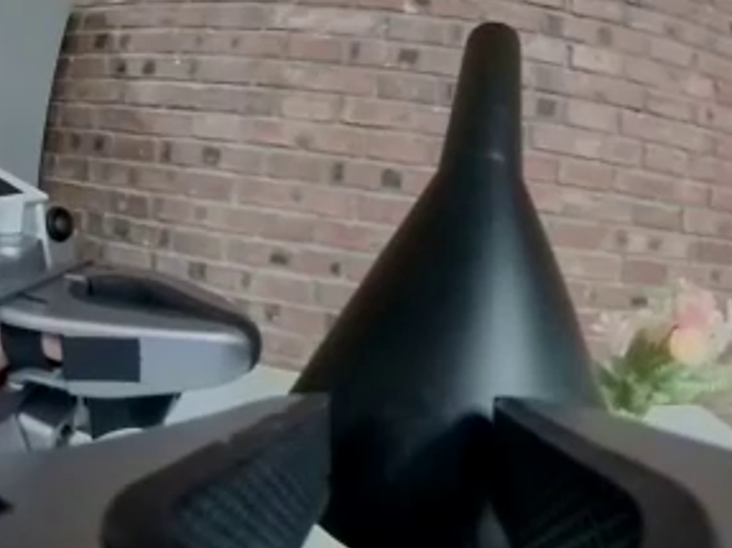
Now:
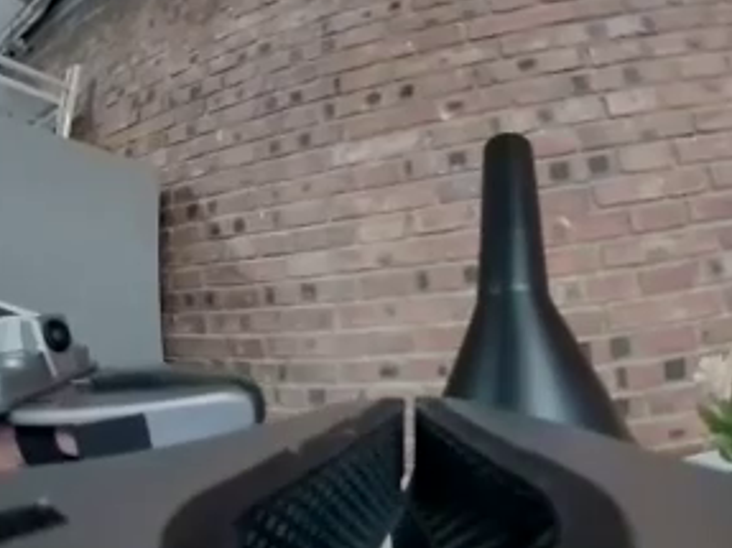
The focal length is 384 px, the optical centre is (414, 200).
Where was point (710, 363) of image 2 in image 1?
[610, 319]
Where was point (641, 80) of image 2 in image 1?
[611, 43]
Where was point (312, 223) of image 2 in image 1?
[232, 82]
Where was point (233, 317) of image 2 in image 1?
[121, 168]
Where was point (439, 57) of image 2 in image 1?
out of view
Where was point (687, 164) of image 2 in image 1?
[626, 136]
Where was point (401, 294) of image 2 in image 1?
[312, 181]
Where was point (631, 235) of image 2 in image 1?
[553, 184]
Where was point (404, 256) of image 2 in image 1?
[324, 141]
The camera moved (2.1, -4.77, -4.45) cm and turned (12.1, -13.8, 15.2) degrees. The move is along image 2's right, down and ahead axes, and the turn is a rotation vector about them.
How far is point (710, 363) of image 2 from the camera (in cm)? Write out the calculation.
Same point in image 1: (610, 319)
Lens distortion: too large to triangulate
Depth: about 35.5 cm
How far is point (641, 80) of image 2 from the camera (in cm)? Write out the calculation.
Same point in image 1: (611, 43)
Lens distortion: too large to triangulate
Depth: about 72.0 cm
